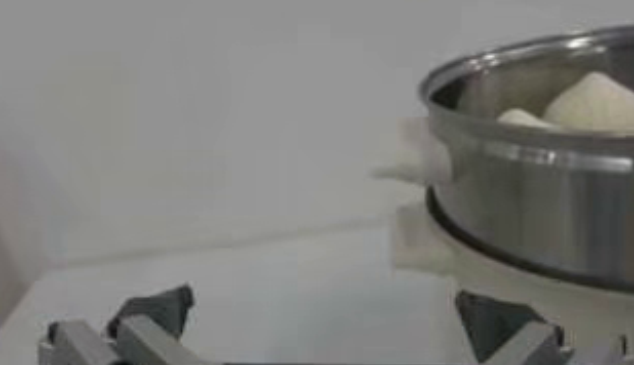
Which has the larger depth value, the spot at (x=470, y=48) or the spot at (x=571, y=288)?
spot at (x=470, y=48)
Of the two, the spot at (x=111, y=210) and the spot at (x=626, y=183), which is closest to the camera?
spot at (x=626, y=183)
Would you say the spot at (x=407, y=339) or the spot at (x=518, y=259) is farther from the camera?
spot at (x=407, y=339)
